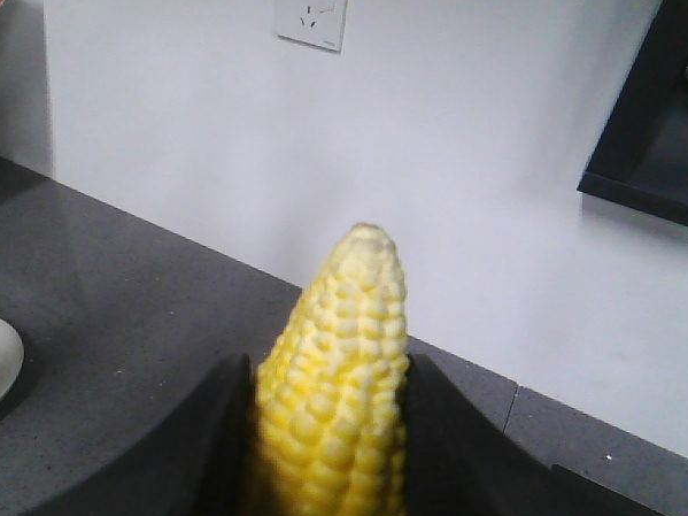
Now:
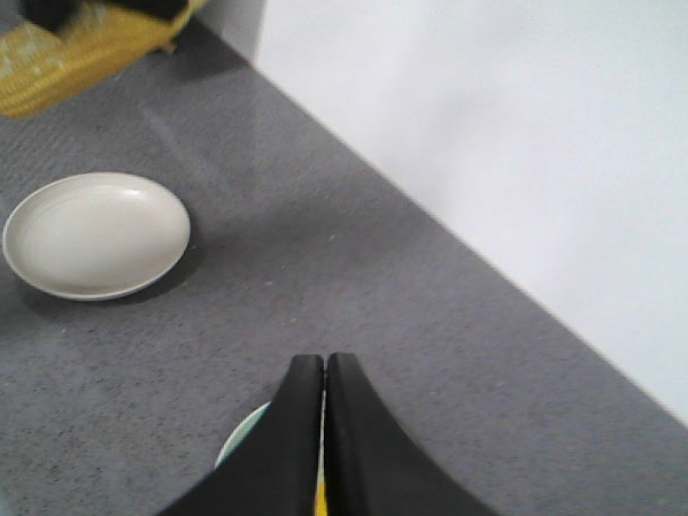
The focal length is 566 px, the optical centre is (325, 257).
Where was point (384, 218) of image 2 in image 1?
[216, 283]
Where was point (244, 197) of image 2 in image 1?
[73, 300]
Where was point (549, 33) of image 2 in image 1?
[300, 98]
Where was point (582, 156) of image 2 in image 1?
[357, 186]
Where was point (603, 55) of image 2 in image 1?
[344, 106]
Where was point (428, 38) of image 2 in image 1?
[208, 120]
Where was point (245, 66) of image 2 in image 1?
[44, 181]
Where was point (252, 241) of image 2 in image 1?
[91, 339]
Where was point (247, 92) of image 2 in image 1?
[52, 204]
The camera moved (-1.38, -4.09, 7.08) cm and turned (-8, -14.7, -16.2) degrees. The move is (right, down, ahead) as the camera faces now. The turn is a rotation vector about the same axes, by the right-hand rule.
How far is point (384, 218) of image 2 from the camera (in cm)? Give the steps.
Same point in image 1: (216, 283)
Lens distortion: small
Without the rotation = (216, 283) rotated by (8, 14.7, 16.2) degrees = (369, 194)
Shift in y = 194 − 218 = -24 px
Pixels from centre = 194 − 257 = -63 px
Depth = (focal length × move down − pixels from centre × move ahead) ÷ shift = (566 × (-4.09) − (-63) × 7.08) ÷ (-24) = (-2314.94 − (-446.04)) ÷ (-24) = -1868.9 ÷ (-24) = 77.9 cm
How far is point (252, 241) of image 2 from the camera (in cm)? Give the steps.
Same point in image 1: (91, 339)
Lens distortion: small
Without the rotation = (91, 339) rotated by (8, 14.7, 16.2) degrees = (245, 213)
Shift in y = 213 − 241 = -28 px
Pixels from centre = 213 − 257 = -44 px
Depth = (focal length × move down − pixels from centre × move ahead) ÷ shift = (566 × (-4.09) − (-44) × 7.08) ÷ (-28) = (-2314.94 − (-311.52)) ÷ (-28) = -2003.42 ÷ (-28) = 71.6 cm
